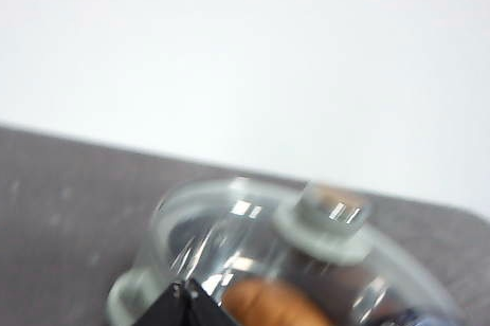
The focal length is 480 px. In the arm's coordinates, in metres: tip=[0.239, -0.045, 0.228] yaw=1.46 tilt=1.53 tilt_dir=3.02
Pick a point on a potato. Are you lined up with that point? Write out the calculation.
Potato: at (277, 318)
Going straight down, the gripper lands: below the picture
Gap right in the picture ≈ 0.108 m
Gap up in the picture ≈ 0.184 m
Picture right, in the arm's axes = (cos(yaw), sin(yaw)) = (cos(1.46), sin(1.46)) = (0.111, 0.994)
Picture up, in the arm's axes = (-sin(yaw), cos(yaw)) = (-0.994, 0.111)
Move = gap right × picture right + gap up × picture up = 0.108 × (0.111, 0.994) + 0.184 × (-0.994, 0.111) = (-0.171, 0.128) m
New position = tip + move = (0.239, -0.045) + (-0.171, 0.128) = (0.068, 0.083) m
Length of the move = √((-0.171)² + 0.128²) = 0.214 m
Lined up (within 0.02 m)? 0.214 ≥ 0.02, so no
